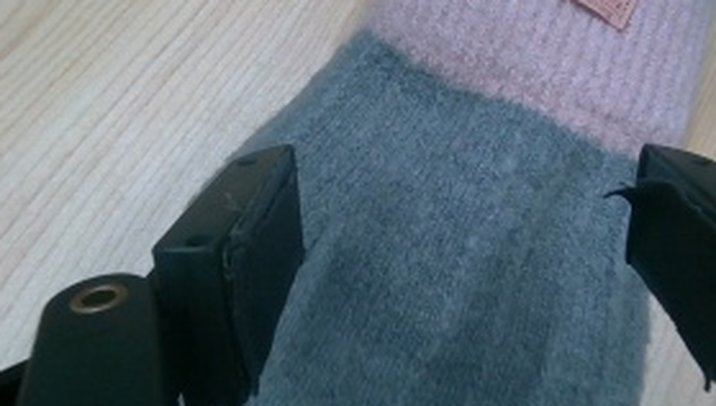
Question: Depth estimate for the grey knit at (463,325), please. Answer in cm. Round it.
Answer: 12 centimetres

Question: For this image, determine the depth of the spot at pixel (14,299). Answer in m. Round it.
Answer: 0.14 metres

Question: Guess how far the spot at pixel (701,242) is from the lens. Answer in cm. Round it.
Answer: 8 centimetres

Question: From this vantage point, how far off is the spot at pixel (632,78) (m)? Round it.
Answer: 0.12 metres

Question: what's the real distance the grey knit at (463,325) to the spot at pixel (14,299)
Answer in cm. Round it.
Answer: 10 centimetres

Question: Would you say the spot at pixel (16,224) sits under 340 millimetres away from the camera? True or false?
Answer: true

